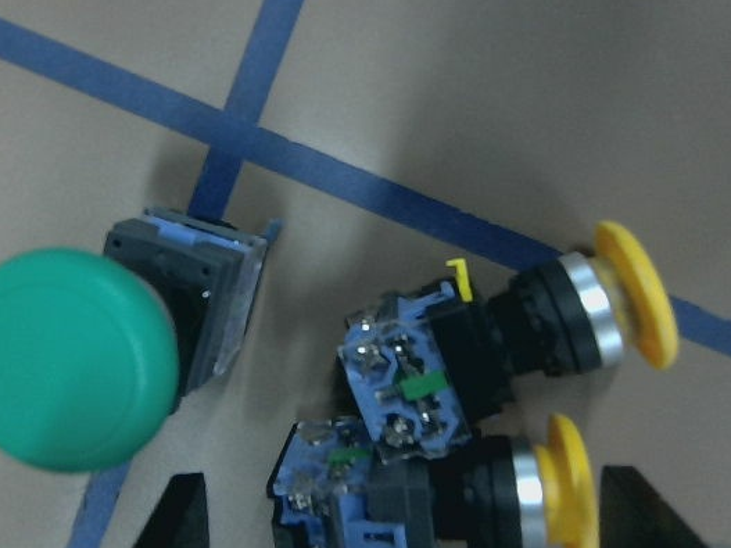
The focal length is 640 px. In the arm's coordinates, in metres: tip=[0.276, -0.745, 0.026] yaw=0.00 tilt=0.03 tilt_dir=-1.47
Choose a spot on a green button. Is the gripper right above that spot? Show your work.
Green button: at (64, 347)
Going straight down, the gripper lands at: (397, 484)
Offset right in the picture ≈ -0.056 m
Offset up in the picture ≈ 0.052 m
Picture right, in the arm's axes = (cos(yaw), sin(yaw)) = (cos(0.00), sin(0.00)) = (1.000, 0.000)
Picture up, in the arm's axes = (-sin(yaw), cos(yaw)) = (0.000, 1.000)
Move = offset right × picture right + offset up × picture up = -0.056 × (1.000, 0.000) + 0.052 × (0.000, 1.000) = (-0.056, 0.052) m
Goal = tip + move = (0.276, -0.745) + (-0.056, 0.052) = (0.220, -0.693) m
Distance to move = √((-0.056)² + 0.052²) = 0.076 m
Lined up (within 0.02 m)? 0.076 ≥ 0.02, so no
